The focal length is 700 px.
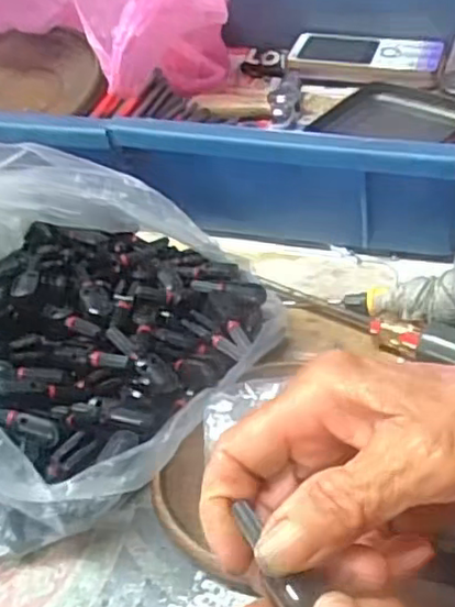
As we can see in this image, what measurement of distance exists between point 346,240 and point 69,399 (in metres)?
0.188

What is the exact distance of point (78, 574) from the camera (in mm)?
294

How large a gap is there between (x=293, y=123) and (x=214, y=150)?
0.546ft

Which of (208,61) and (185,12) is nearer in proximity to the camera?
(185,12)

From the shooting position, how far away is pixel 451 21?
0.568 metres

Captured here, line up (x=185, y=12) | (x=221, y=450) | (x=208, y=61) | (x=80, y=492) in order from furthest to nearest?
(x=208, y=61)
(x=185, y=12)
(x=80, y=492)
(x=221, y=450)

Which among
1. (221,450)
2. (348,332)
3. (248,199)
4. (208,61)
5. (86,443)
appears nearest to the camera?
(221,450)

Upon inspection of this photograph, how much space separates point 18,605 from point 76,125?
0.869ft

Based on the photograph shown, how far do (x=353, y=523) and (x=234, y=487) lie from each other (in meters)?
0.045

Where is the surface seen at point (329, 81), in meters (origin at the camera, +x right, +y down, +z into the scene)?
(0.084, -0.174, 0.580)

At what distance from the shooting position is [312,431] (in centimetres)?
21.0

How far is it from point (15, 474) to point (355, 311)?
19.5 cm

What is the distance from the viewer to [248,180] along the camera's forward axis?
1.387 feet

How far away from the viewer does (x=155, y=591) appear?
280mm

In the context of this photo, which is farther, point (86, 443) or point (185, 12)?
point (185, 12)

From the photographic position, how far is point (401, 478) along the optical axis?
183mm

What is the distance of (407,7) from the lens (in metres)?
0.573

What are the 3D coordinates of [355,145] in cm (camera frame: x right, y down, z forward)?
(6.8, -8.0, 36.9)

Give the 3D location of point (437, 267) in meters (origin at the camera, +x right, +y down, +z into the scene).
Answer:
(0.126, -0.020, 0.410)

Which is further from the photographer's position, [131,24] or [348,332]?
[131,24]

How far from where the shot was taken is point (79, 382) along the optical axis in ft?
1.137

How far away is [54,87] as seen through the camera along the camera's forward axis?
52.1 cm

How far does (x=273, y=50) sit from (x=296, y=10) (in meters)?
0.036
